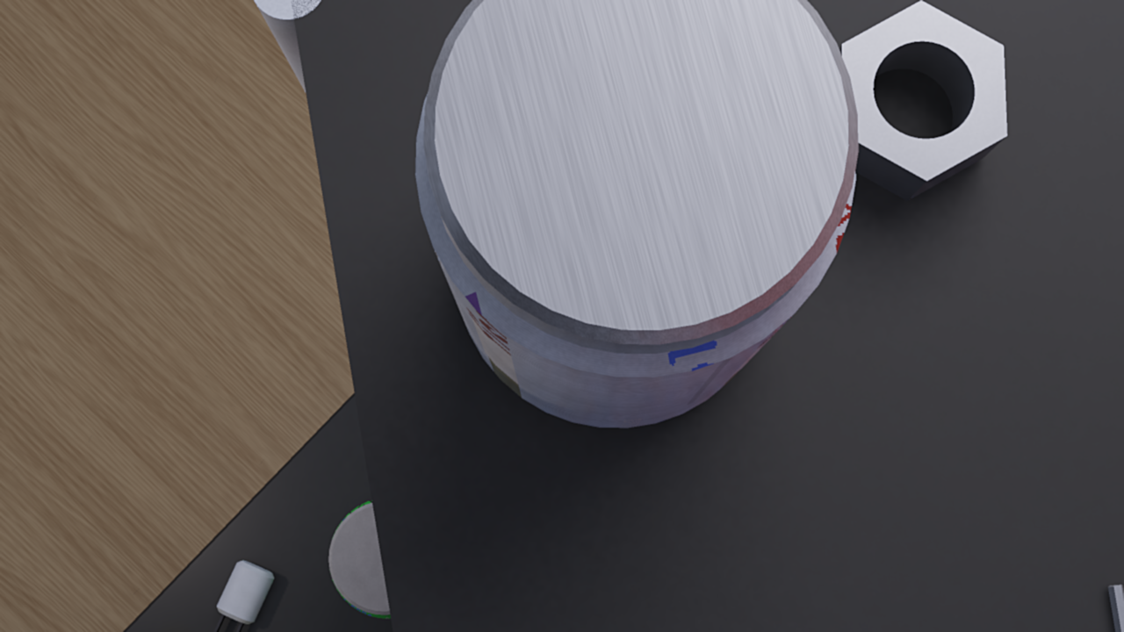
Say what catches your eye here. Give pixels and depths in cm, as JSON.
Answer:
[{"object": "nut", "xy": [957, 74], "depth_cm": 35.8}]

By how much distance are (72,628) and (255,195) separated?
1.650 ft

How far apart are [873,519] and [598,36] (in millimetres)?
163

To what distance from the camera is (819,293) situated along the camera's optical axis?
0.362 metres

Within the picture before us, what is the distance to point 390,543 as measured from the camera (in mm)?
353

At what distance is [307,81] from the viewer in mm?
371

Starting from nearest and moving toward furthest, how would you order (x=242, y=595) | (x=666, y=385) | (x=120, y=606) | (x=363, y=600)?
(x=666, y=385) < (x=363, y=600) < (x=242, y=595) < (x=120, y=606)

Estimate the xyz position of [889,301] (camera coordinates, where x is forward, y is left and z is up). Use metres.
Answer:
(0.362, -0.081, 0.004)

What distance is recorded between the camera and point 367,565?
2.711ft

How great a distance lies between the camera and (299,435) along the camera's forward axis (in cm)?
158.9

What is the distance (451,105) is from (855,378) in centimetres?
15.8

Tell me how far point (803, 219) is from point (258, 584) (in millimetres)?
739

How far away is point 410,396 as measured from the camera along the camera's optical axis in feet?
1.175

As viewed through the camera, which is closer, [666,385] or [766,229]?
[766,229]

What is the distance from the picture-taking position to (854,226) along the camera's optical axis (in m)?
0.365

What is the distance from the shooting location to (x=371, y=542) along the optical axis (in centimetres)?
82.8

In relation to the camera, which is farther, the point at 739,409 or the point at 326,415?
the point at 326,415

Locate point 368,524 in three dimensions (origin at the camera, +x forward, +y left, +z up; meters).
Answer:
(0.830, 0.109, -0.118)
